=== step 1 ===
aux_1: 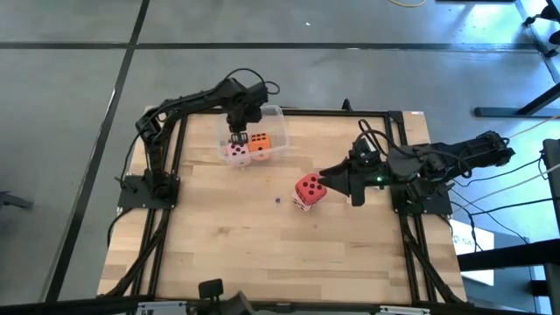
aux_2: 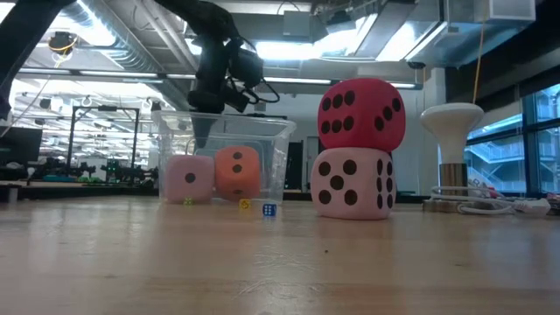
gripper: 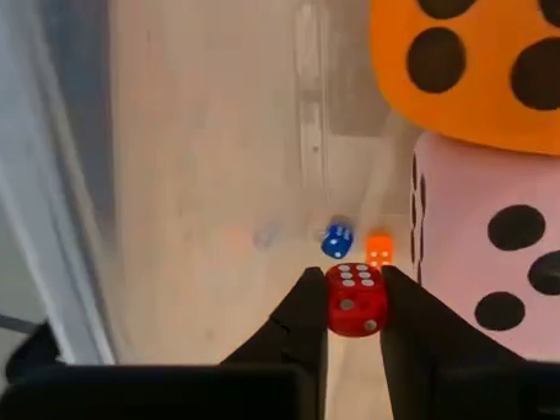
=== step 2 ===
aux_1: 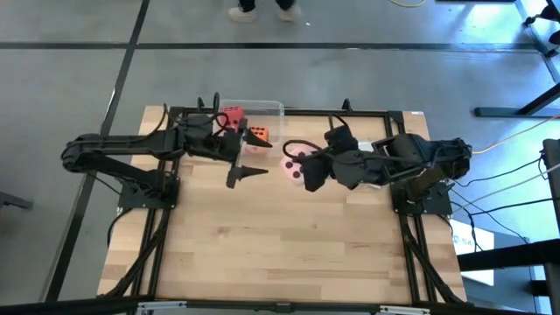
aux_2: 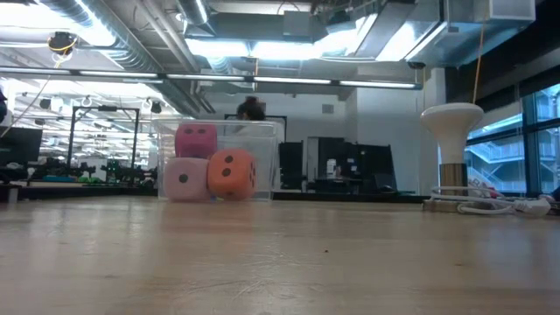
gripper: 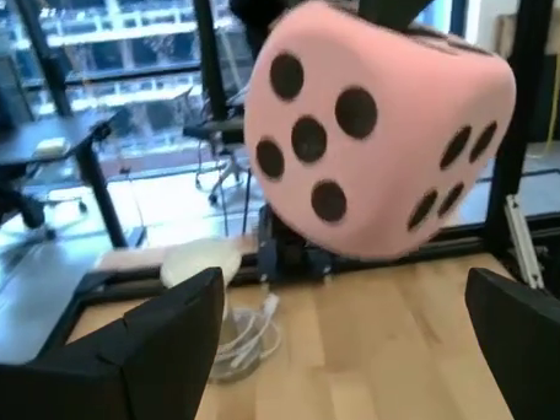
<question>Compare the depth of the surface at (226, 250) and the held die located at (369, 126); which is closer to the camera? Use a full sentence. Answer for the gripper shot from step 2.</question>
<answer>Depth-wise, of the surface at (226, 250) and the held die located at (369, 126), the nearer is the held die located at (369, 126).</answer>
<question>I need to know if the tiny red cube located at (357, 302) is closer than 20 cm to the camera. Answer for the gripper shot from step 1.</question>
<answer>yes</answer>
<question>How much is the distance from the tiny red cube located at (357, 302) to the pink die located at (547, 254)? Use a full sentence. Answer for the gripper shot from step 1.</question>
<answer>Measured point to point, the tiny red cube located at (357, 302) and the pink die located at (547, 254) are 7.8 cm apart.</answer>
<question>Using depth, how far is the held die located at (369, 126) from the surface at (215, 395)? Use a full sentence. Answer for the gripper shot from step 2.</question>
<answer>The straight-line distance between the held die located at (369, 126) and the surface at (215, 395) is 46.0 cm.</answer>
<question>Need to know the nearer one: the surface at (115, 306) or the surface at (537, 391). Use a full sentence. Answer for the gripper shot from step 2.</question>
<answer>Of the surface at (115, 306) and the surface at (537, 391), the camera is closer to the surface at (537, 391).</answer>
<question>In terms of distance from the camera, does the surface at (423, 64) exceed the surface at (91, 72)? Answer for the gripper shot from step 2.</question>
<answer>no</answer>
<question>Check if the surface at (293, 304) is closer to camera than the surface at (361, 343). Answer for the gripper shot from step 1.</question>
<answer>yes</answer>
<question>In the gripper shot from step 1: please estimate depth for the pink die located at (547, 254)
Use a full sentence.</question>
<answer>The distance between the lens and the pink die located at (547, 254) is 12.4 cm.</answer>
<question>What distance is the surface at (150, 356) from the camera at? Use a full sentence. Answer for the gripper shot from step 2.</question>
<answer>The surface at (150, 356) has a depth from the camera of 6.9 cm.</answer>
